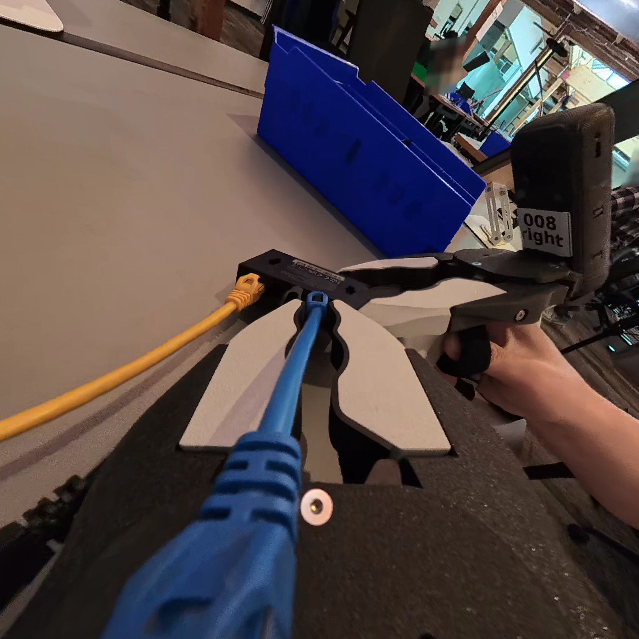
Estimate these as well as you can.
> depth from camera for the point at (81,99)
I'd estimate 22.9 cm.
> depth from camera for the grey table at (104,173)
I'd estimate 19.8 cm.
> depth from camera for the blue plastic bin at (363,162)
I'd estimate 29.2 cm.
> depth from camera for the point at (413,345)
I'd estimate 15.5 cm.
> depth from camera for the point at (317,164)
I'd estimate 32.5 cm.
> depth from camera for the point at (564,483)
I'd estimate 144.7 cm.
